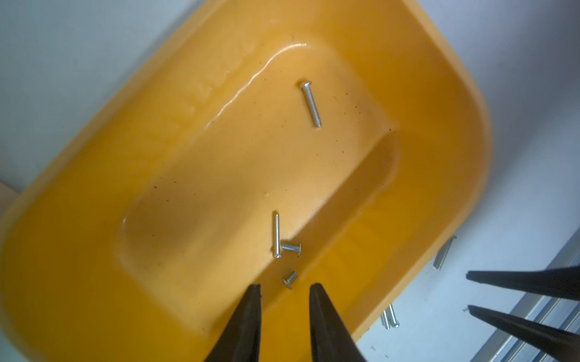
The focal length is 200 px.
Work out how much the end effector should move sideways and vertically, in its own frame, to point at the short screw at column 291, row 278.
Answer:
It's 3 mm right and 55 mm down in the gripper's frame.
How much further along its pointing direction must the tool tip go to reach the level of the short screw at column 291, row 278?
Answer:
Still 51 mm.
